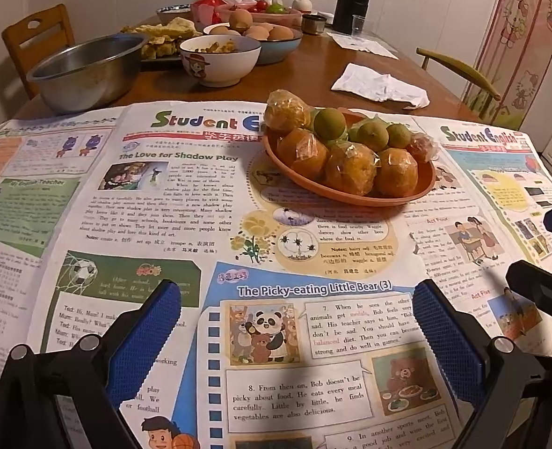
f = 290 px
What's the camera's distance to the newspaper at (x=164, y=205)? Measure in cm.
21 centimetres.
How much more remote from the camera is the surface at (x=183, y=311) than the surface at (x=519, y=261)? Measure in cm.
5 centimetres.
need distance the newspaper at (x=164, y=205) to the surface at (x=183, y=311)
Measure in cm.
9 centimetres.
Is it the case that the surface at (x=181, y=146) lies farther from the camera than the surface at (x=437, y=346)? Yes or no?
Yes.
